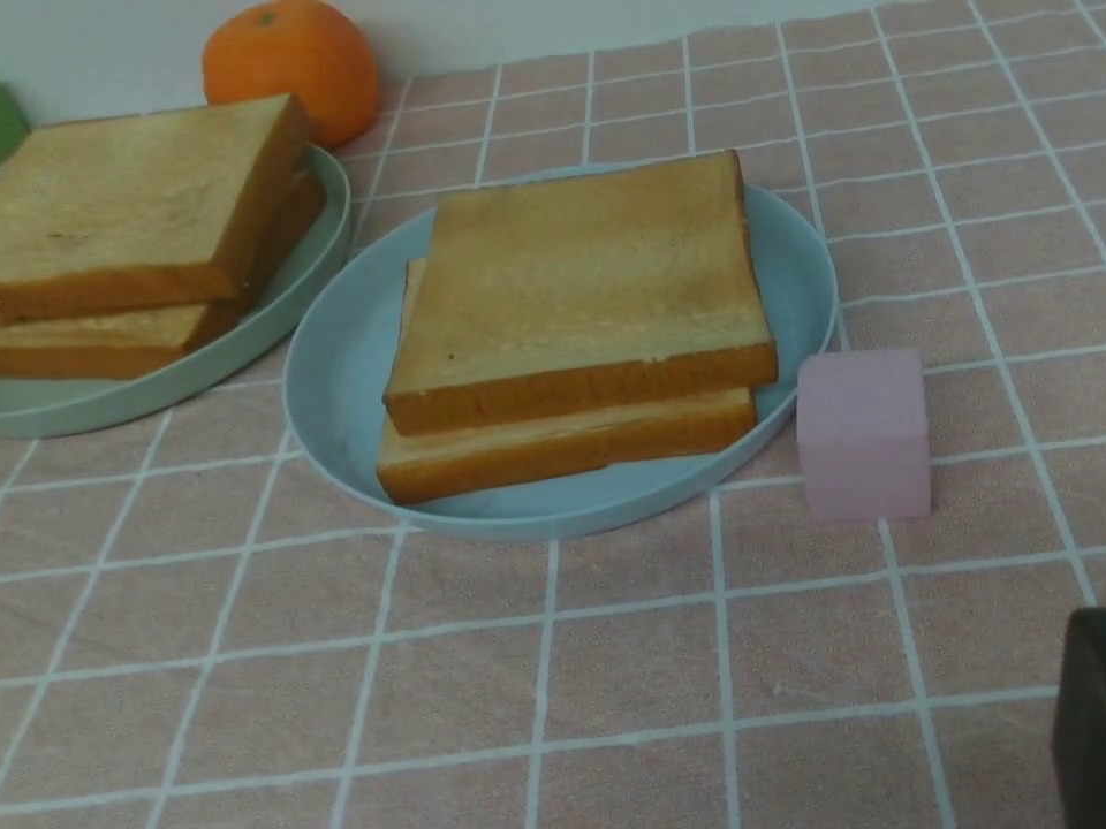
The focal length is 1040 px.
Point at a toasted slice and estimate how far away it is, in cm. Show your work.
Pixel: (590, 303)
Endpoints: (409, 319), (752, 267)
Size in the image = sqrt((752 - 409)**2 + (319 - 267)**2) = 347 px
Actual size ~ 12.4 cm
Distance from the camera = focal length * actual size / size in the image = 1040 * 12.4 / 347 = 37.2 cm
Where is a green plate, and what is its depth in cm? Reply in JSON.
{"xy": [7, 407], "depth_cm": 43.7}
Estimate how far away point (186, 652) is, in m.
0.340
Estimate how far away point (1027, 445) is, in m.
0.354
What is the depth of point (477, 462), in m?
0.355
